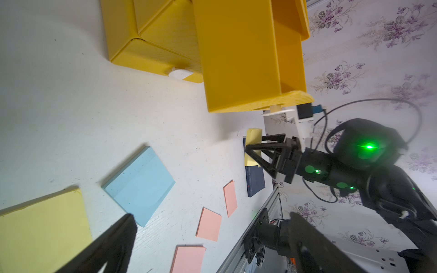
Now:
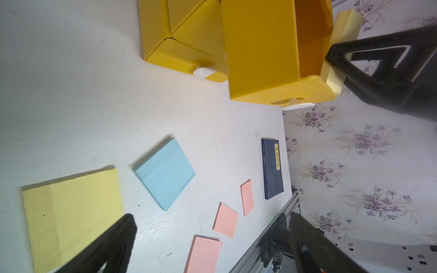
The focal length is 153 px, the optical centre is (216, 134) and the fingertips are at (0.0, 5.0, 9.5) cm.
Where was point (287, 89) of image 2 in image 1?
[267, 101]
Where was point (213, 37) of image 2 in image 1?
[187, 39]
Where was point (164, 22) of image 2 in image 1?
[130, 21]
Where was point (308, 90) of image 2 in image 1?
[289, 99]
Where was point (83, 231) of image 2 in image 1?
[41, 266]
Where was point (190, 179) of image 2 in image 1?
[169, 188]
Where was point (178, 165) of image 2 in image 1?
[155, 175]
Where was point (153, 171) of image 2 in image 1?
[127, 186]
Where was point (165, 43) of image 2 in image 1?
[132, 44]
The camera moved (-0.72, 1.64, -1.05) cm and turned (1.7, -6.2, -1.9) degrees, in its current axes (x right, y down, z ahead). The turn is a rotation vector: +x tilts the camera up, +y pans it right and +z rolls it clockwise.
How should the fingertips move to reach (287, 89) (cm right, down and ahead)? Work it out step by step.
Same point in image 1: (267, 101)
Lens distortion: small
Without the rotation = (267, 101) rotated by (-1.7, 6.2, 1.9) degrees = (287, 106)
Shift in y = 106 - 89 = 17 px
Pixels from centre = 106 - 134 = -28 px
Depth = (focal length × move down - pixels from centre × move ahead) / shift = (153 × 1.64 - (-28) × (-1.05)) / 17 = (250.92 - 29.4) / 17 = 221.52 / 17 = 13.0 cm
Right of the camera ≈ 6.1 cm
Down from the camera ≈ -3.7 cm
From the fingertips = (right, down, depth) - fingertips = (6.1, -3.7, 13.0) - (0.0, 5.0, 9.5) = (6.1, -8.7, 3.5) cm
Is that point where the fingertips would close? no
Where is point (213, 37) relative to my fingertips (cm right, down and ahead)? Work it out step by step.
Same point in image 1: (187, 39)
Lens distortion: small
Without the rotation = (187, 39) rotated by (-1.7, 6.2, 1.9) degrees = (207, 46)
Shift in y = 46 - 37 = 9 px, too small to triangulate
Estimated depth ≈ 19.6 cm
Right of the camera ≈ -0.3 cm
Down from the camera ≈ -11.7 cm
From the fingertips = (right, down, depth) - fingertips = (-0.3, -11.7, 19.6) - (0.0, 5.0, 9.5) = (-0.3, -16.7, 10.1) cm
Is that point where the fingertips would close? no
